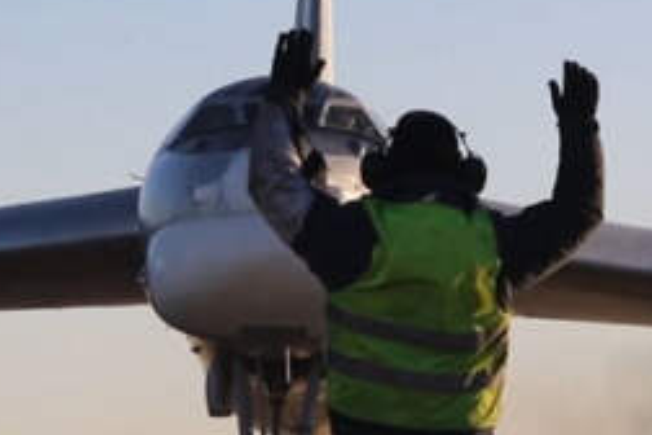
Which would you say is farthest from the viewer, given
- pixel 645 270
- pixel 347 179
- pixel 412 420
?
pixel 645 270

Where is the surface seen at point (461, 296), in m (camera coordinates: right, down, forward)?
(0.42, 0.24, 18.13)

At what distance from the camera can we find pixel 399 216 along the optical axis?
18105 millimetres

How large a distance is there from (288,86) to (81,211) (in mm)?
28743

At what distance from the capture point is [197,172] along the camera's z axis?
131ft

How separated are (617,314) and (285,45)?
32.2 metres

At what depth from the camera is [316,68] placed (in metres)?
19.3

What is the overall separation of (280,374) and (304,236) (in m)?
21.8

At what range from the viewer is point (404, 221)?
1809 centimetres

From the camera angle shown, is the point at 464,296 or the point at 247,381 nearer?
the point at 464,296

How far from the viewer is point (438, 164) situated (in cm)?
1836

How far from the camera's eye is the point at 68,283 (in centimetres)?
5068

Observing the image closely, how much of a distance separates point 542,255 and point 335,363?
75 cm

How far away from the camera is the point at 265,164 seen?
724 inches

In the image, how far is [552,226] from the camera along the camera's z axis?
60.5 feet

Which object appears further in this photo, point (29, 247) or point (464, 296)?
point (29, 247)

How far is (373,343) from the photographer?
1804 centimetres

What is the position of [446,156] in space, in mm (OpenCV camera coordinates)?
(375, -189, 18371)

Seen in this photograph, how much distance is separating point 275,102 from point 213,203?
20404 millimetres

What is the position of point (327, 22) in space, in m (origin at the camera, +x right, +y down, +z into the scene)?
(0.01, -1.81, 54.58)

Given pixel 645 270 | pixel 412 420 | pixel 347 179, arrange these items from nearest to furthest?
pixel 412 420 < pixel 347 179 < pixel 645 270

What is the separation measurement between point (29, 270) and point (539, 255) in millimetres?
31188

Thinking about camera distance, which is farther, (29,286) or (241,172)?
(29,286)
